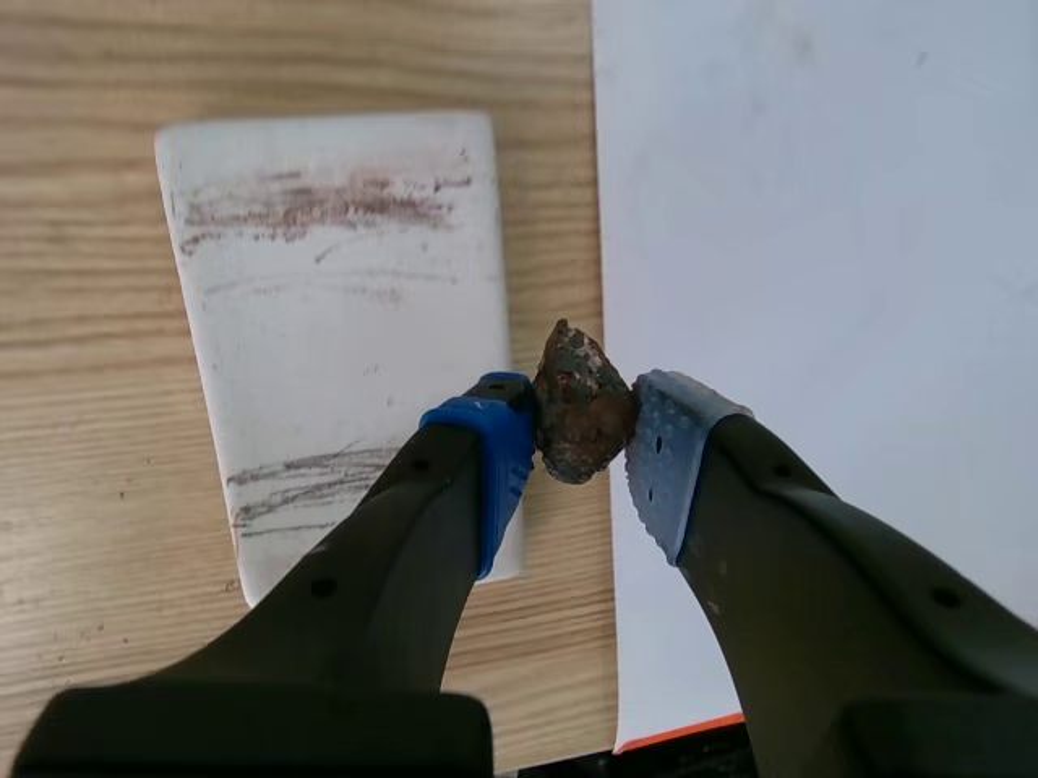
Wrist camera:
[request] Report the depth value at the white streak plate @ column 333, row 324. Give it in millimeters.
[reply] 119
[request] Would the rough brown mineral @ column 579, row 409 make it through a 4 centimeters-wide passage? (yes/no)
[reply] yes
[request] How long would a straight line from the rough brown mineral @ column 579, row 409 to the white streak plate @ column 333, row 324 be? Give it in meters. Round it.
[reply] 0.05
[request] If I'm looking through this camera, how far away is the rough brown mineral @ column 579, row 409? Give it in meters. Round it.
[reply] 0.13
